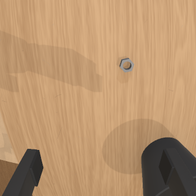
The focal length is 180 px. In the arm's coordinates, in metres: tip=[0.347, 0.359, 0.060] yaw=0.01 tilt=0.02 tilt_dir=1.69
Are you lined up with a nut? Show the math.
Nut: at (129, 68)
Where the gripper would land: (99, 102)
Error right in the image ≈ 0.030 m
Error up in the image ≈ 0.040 m
Image right, in the arm's axes = (cos(yaw), sin(yaw)) = (cos(0.01), sin(0.01)) = (1.000, 0.010)
Image up, in the arm's axes = (-sin(yaw), cos(yaw)) = (-0.010, 1.000)
Move = error right · image right + error up · image up = 0.030 · (1.000, 0.010) + 0.040 · (-0.010, 1.000) = (0.030, 0.040) m
New position = tip + move = (0.347, 0.359) + (0.030, 0.040) = (0.377, 0.399) m
Length of the move = √(0.030² + 0.040²) = 0.050 m
Lined up (within 0.02 m)? 0.050 ≥ 0.02, so no
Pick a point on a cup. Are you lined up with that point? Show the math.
Cup: at (154, 175)
Where the gripper would land: (99, 102)
Error right in the image ≈ 0.055 m
Error up in the image ≈ -0.057 m
Image right, in the arm's axes = (cos(yaw), sin(yaw)) = (cos(0.01), sin(0.01)) = (1.000, 0.010)
Image up, in the arm's axes = (-sin(yaw), cos(yaw)) = (-0.010, 1.000)
Move = error right · image right + error up · image up = 0.055 · (1.000, 0.010) + (-0.057) · (-0.010, 1.000) = (0.056, -0.056) m
New position = tip + move = (0.347, 0.359) + (0.056, -0.056) = (0.403, 0.303) m
Length of the move = √(0.056² + (-0.056)²) = 0.079 m
Lined up (within 0.02 m)? 0.079 ≥ 0.02, so no
